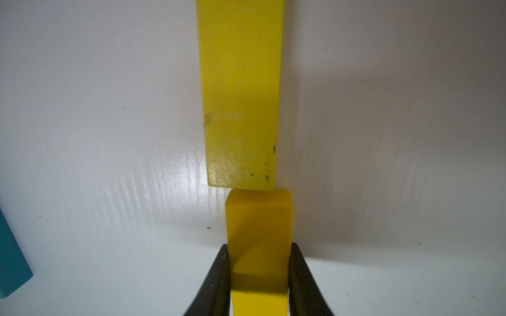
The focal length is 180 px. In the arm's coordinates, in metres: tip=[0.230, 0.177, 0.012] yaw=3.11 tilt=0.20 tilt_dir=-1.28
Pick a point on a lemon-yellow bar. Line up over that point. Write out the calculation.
Lemon-yellow bar: at (241, 95)
Where the gripper would land: (258, 255)
Offset right in the picture ≈ -0.006 m
Offset up in the picture ≈ 0.077 m
Picture right, in the arm's axes = (cos(yaw), sin(yaw)) = (cos(3.11), sin(3.11)) = (-1.000, 0.032)
Picture up, in the arm's axes = (-sin(yaw), cos(yaw)) = (-0.032, -1.000)
Move = offset right · picture right + offset up · picture up = -0.006 · (-1.000, 0.032) + 0.077 · (-0.032, -1.000) = (0.004, -0.077) m
Target = tip + move = (0.230, 0.177) + (0.004, -0.077) = (0.234, 0.100) m
Distance to move = √(0.004² + (-0.077)²) = 0.077 m
Lined up before moving (within 0.02 m)? 0.077 ≥ 0.02, so no
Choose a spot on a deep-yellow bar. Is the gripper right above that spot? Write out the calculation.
Deep-yellow bar: at (258, 218)
Where the gripper would land: (258, 255)
Offset right in the picture ≈ 0.001 m
Offset up in the picture ≈ 0.029 m
Picture right, in the arm's axes = (cos(yaw), sin(yaw)) = (cos(3.11), sin(3.11)) = (-1.000, 0.032)
Picture up, in the arm's axes = (-sin(yaw), cos(yaw)) = (-0.032, -1.000)
Move = offset right · picture right + offset up · picture up = 0.001 · (-1.000, 0.032) + 0.029 · (-0.032, -1.000) = (-0.002, -0.029) m
Target = tip + move = (0.230, 0.177) + (-0.002, -0.029) = (0.228, 0.148) m
Distance to move = √((-0.002)² + (-0.029)²) = 0.029 m
Lined up (within 0.02 m)? 0.029 ≥ 0.02, so no
